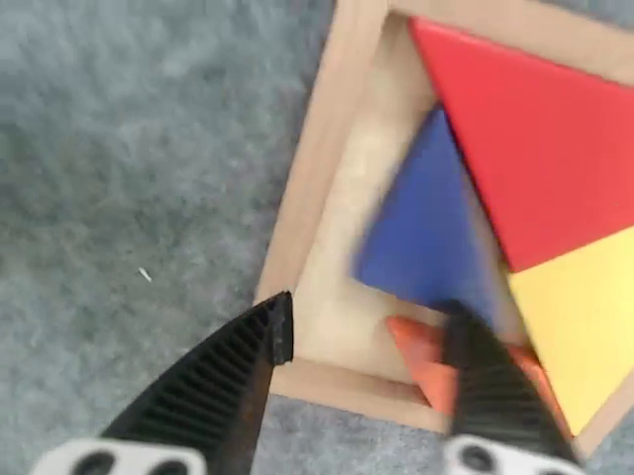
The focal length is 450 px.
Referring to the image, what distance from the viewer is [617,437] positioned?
0.495 feet

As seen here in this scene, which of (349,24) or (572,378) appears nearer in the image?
(349,24)

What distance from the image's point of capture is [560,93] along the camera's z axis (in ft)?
0.331

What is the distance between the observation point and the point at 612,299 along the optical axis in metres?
0.125

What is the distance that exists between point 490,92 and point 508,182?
0.075 feet

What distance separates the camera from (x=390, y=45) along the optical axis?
10.0 cm

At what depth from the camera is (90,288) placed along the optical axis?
127 millimetres

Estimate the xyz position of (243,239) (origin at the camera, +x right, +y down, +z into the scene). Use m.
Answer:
(-0.022, 0.001, 0.119)

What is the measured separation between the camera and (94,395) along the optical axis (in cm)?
14.7

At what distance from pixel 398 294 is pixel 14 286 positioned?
10.9 cm

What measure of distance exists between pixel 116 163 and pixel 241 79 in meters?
0.038

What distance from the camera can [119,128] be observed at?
106mm

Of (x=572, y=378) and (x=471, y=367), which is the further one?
(x=572, y=378)

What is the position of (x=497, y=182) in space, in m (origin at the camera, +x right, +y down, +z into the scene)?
(0.042, -0.014, 0.111)

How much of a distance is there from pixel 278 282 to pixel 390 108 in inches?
2.16

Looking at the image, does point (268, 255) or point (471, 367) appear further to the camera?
point (268, 255)

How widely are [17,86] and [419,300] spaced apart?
4.43 inches

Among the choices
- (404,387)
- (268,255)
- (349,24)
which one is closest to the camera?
(349,24)

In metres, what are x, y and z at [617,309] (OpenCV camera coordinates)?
(0.082, 0.020, 0.127)

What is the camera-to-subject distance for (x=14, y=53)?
0.322ft

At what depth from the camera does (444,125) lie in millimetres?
105

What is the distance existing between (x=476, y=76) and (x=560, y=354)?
0.284ft

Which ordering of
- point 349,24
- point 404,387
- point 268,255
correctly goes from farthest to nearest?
point 404,387, point 268,255, point 349,24
